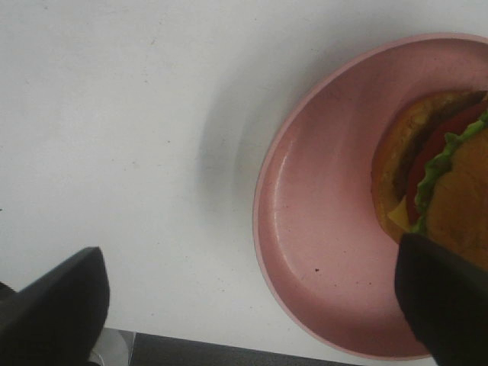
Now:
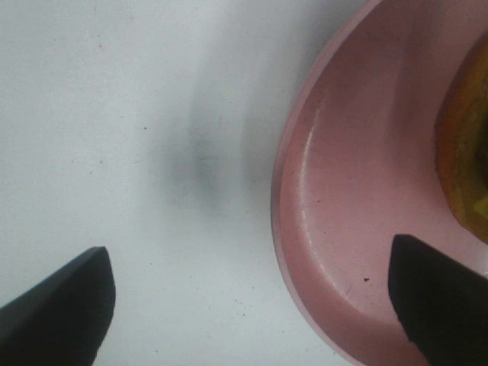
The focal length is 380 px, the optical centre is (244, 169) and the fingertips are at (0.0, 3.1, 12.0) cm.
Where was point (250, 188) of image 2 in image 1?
[238, 193]
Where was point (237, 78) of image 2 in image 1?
[238, 114]
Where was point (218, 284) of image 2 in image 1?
[206, 264]
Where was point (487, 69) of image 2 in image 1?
[404, 125]
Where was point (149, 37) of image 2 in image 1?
[180, 79]
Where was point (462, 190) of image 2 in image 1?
[384, 205]
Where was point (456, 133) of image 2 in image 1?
[382, 165]
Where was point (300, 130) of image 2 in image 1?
[278, 153]
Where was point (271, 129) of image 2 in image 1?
[257, 151]
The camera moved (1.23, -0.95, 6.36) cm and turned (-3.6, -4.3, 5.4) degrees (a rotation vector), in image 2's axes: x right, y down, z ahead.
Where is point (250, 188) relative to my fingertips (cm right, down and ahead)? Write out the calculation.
Same point in image 1: (238, 193)
Lens distortion: small
Without the rotation = (238, 193) rotated by (3.6, 4.3, -5.4) degrees = (268, 168)
Parallax in y = 168 - 188 = -20 px
Pixels from centre = 168 - 169 = -1 px
Depth = (focal length * move down - pixels from centre * move ahead) / parallax = (380 * (-0.95) - (-1) * 6.36) / (-20) = (-361 - (-6.36)) / (-20) = -354.64 / (-20) = 17.7 cm
Right of the camera = (x - centre x) * depth / focal length = (250 - 244) * 17.7 / 380 = 0.3 cm
Down from the camera = (y - centre y) * depth / focal length = (188 - 169) * 17.7 / 380 = 0.9 cm
From the fingertips = (right, down, depth) - fingertips = (0.3, 0.9, 17.7) - (0.0, 3.1, 12.0) = (0.3, -2.2, 5.7) cm
Is that point where the fingertips would close? no
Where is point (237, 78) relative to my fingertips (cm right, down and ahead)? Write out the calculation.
Same point in image 1: (238, 114)
Lens distortion: small
Without the rotation = (238, 114) rotated by (3.6, 4.3, -5.4) degrees = (260, 89)
Parallax in x = 260 - 237 = 23 px
Pixels from centre = 260 - 244 = 16 px
Depth = (focal length * move right - pixels from centre * move ahead) / parallax = (380 * 1.23 - 16 * 6.36) / 23 = (467.4 - 101.76) / 23 = 365.64 / 23 = 15.9 cm
Right of the camera = (x - centre x) * depth / focal length = (237 - 244) * 15.9 / 380 = -0.3 cm
Down from the camera = (y - centre y) * depth / focal length = (78 - 169) * 15.9 / 380 = -3.8 cm
From the fingertips = (right, down, depth) - fingertips = (-0.3, -3.8, 15.9) - (0.0, 3.1, 12.0) = (-0.3, -6.9, 3.9) cm
Is that point where the fingertips would close? no
